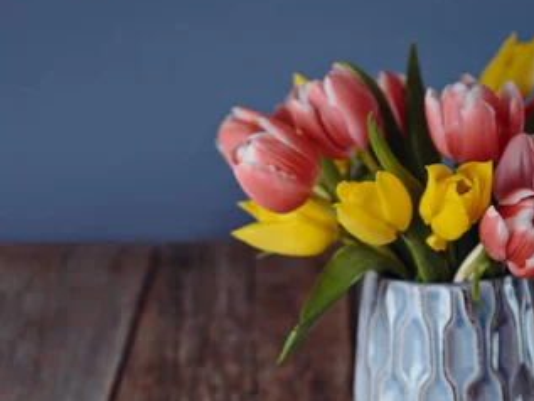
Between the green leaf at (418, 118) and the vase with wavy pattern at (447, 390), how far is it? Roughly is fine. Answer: 15 centimetres.
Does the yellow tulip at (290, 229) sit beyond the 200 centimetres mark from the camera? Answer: No.
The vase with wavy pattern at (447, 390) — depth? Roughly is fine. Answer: 109 centimetres.
